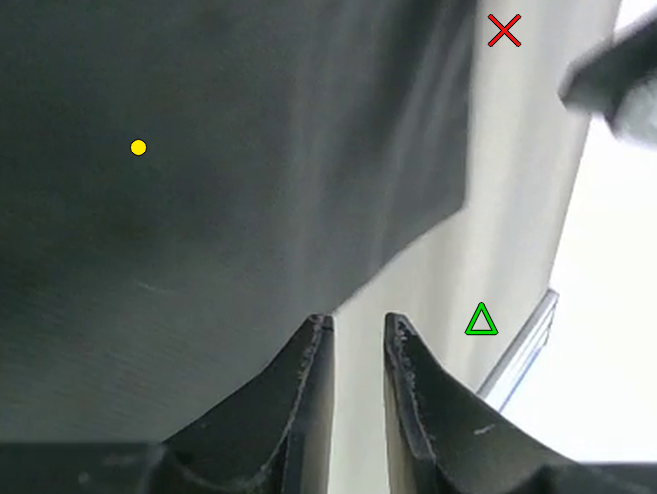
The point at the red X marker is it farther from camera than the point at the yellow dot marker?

yes

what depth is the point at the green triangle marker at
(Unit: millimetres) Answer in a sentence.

The point at the green triangle marker has a depth from the camera of 535 mm.

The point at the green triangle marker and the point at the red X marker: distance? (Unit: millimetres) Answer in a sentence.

Between the point at the green triangle marker and the point at the red X marker, the distance is 251 mm.

